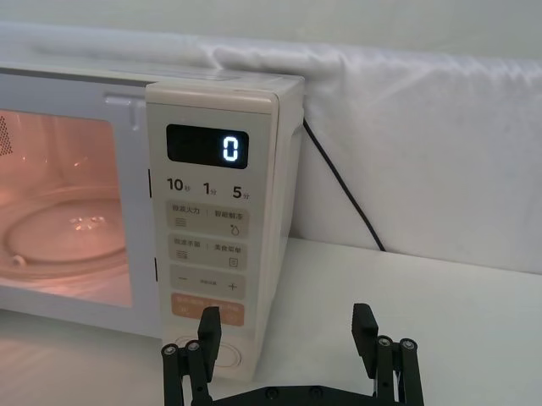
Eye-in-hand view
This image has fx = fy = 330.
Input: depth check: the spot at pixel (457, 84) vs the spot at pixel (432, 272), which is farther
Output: the spot at pixel (432, 272)
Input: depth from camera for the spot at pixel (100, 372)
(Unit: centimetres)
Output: 30.5 centimeters
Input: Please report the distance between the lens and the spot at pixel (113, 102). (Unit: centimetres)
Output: 20.8 centimeters
